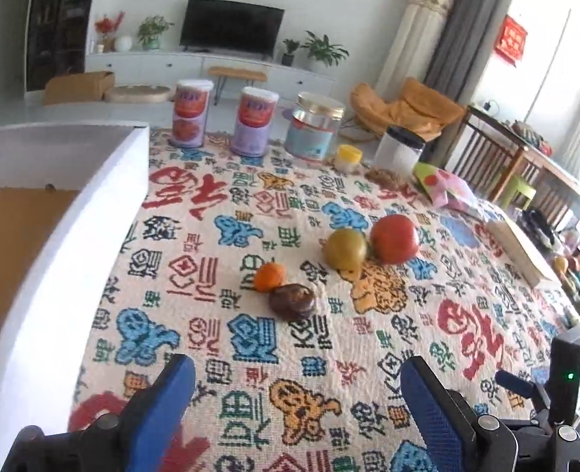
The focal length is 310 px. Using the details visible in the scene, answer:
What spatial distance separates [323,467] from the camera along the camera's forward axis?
183 mm

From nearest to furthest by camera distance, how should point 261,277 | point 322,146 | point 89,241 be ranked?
point 89,241
point 261,277
point 322,146

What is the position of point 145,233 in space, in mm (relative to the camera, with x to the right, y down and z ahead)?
(-167, -6, 330)

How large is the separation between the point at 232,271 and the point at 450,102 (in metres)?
2.46

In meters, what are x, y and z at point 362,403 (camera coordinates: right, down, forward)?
(0.064, 0.145, 0.235)

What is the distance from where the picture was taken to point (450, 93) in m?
2.19

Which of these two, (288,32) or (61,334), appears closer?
(61,334)

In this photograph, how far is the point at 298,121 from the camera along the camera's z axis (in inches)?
20.49

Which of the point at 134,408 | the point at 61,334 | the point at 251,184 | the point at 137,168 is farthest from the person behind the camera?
the point at 251,184

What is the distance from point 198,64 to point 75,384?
109.80 inches

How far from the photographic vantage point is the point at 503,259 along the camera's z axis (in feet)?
1.71

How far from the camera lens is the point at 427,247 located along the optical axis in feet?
1.52

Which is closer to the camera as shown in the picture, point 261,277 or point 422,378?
point 422,378

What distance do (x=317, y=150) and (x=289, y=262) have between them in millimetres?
267

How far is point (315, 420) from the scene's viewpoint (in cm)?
21.4

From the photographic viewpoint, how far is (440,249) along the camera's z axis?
18.44 inches

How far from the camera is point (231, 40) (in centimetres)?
235.3

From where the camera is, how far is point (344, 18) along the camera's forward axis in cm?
231.0

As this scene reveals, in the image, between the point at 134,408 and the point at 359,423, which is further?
the point at 359,423

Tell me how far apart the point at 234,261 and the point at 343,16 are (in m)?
2.92

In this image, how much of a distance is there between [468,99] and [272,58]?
1.74 meters

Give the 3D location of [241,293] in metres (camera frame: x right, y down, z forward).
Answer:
(-0.049, 0.057, 0.300)

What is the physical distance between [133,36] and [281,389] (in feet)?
10.20
